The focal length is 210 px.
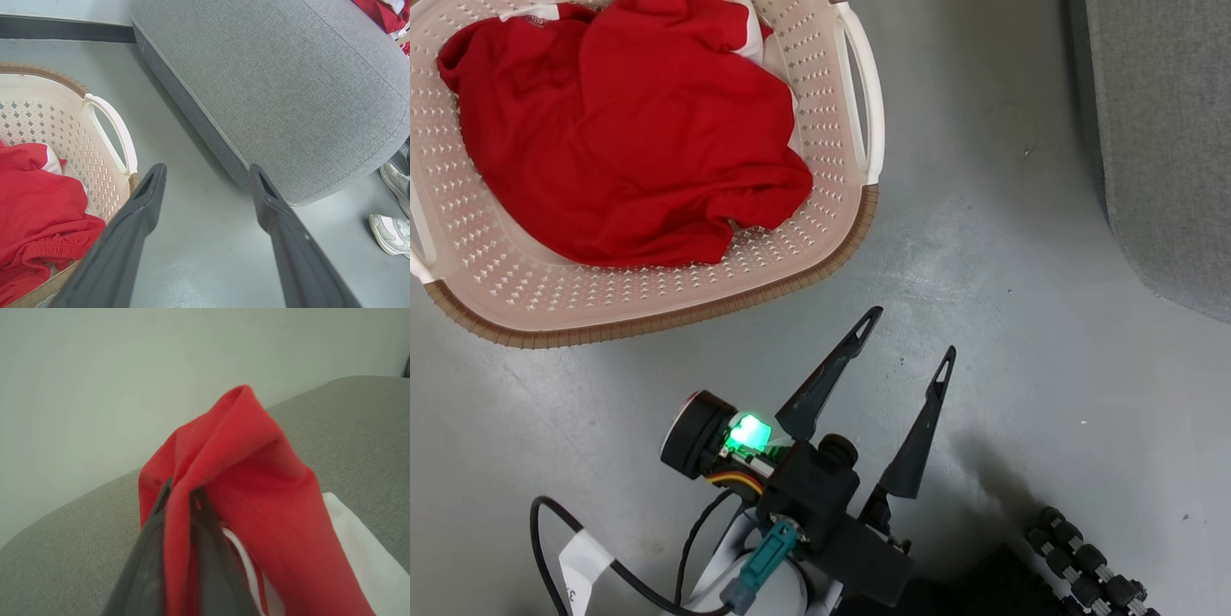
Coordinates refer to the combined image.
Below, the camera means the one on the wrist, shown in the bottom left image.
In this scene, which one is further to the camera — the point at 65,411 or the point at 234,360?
the point at 234,360

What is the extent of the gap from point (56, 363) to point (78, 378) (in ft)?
0.11

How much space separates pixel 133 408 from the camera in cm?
37.6

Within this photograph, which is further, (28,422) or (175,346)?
(175,346)

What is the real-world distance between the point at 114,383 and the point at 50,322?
0.364 feet

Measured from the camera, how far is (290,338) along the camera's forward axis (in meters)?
0.49

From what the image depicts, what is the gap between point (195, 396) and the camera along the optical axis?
1.419 ft

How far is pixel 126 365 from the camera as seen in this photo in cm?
34.1

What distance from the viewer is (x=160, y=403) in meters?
0.40

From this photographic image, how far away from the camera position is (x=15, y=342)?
0.25 metres

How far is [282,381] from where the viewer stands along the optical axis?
532 millimetres

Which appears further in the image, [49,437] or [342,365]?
[342,365]

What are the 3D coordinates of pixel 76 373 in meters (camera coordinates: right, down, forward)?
(-0.192, -0.134, 0.306)

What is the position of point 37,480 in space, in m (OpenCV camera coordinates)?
(-0.288, 0.031, 0.333)

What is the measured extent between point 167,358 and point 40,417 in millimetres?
229

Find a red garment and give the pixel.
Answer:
(251,470)

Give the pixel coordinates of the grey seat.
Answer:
(387, 437)

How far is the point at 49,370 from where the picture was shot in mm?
286

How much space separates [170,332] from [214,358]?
101mm
